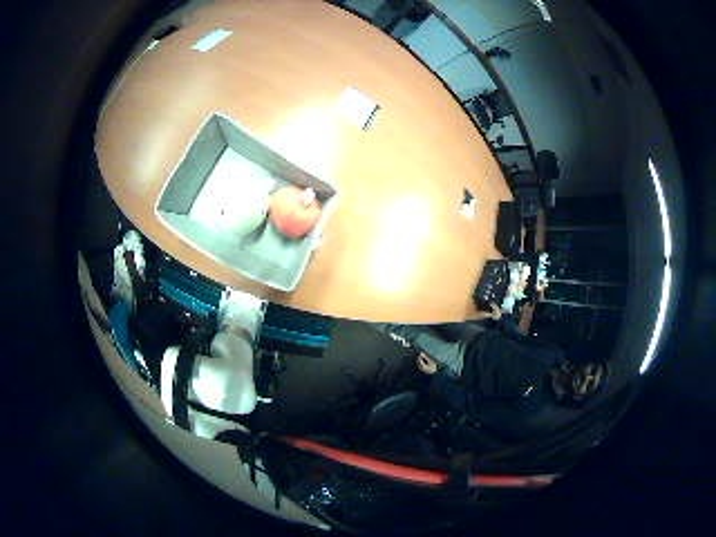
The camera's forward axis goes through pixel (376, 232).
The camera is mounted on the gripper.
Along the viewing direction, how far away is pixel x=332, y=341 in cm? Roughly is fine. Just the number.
122
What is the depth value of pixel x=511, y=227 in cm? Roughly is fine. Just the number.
108
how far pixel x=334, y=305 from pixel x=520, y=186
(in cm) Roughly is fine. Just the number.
206
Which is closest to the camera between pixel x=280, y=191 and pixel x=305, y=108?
pixel x=280, y=191
